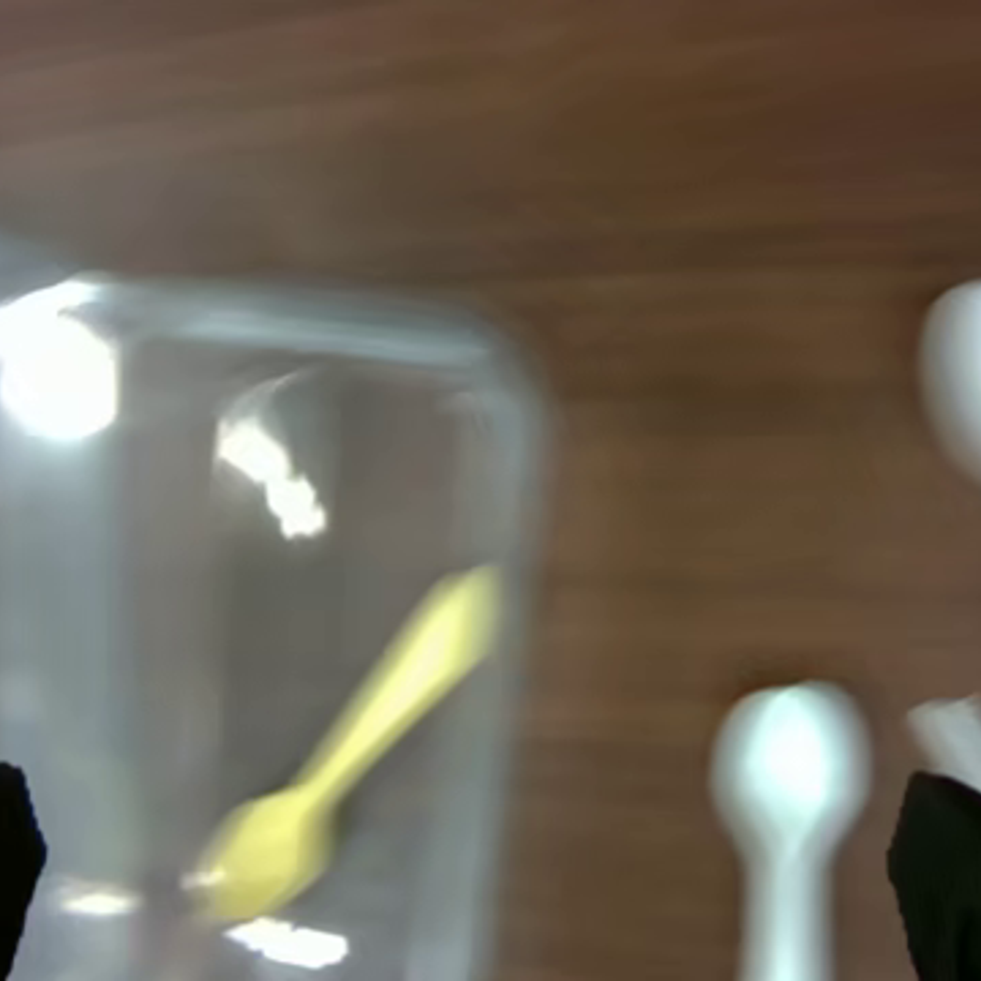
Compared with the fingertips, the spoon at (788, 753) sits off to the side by 10 centimetres to the right.
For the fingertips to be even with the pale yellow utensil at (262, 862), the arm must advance 17 centimetres.
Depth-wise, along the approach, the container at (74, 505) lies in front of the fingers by 23 centimetres.
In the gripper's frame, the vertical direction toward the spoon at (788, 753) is down.
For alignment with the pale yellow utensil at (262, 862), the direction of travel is left.
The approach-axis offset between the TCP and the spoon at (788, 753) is 14 centimetres.
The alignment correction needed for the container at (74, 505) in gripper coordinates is 15 centimetres to the left and 7 centimetres down.
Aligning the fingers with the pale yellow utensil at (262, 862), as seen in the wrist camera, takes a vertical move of 19 centimetres down.
